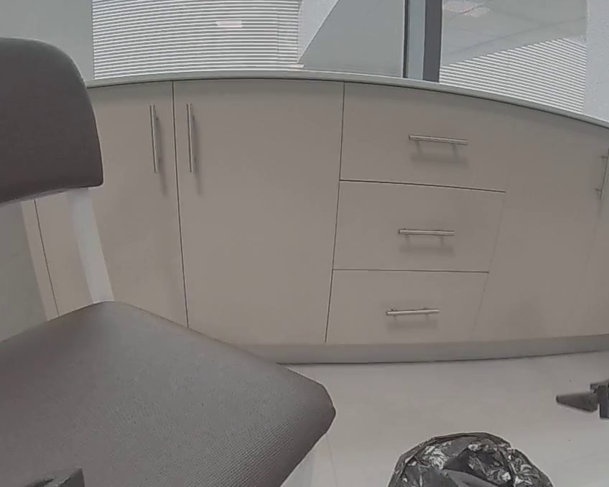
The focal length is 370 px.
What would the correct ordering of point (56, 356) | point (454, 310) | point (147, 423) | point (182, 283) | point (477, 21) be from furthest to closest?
point (477, 21), point (454, 310), point (182, 283), point (56, 356), point (147, 423)

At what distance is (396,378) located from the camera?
105.1 cm

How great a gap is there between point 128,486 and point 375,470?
677 mm

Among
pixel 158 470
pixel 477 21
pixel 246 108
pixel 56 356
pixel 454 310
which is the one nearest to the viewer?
pixel 158 470

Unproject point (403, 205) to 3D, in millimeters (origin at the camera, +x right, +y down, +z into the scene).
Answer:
(241, -95, 905)

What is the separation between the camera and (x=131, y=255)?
858 millimetres

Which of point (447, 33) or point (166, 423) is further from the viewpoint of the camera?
point (447, 33)

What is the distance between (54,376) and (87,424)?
0.302ft

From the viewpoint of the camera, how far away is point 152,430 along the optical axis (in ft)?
0.83

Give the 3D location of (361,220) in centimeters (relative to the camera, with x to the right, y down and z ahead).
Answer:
(13.8, -5.5, 90.7)

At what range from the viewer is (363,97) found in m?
0.82

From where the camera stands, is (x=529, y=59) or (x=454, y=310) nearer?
(x=454, y=310)

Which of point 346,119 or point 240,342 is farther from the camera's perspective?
point 240,342

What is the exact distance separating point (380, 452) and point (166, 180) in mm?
800

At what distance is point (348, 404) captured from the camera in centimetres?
93.2

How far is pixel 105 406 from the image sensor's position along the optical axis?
273 mm

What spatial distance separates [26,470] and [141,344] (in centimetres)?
19.0

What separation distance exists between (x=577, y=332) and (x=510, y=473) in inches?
36.72

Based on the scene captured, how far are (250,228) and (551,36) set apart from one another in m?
1.45

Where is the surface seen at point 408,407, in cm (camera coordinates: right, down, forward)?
(28.8, 43.0, 92.8)

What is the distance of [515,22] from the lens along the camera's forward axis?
1255 mm

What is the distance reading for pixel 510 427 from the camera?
859 millimetres

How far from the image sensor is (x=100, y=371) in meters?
0.32
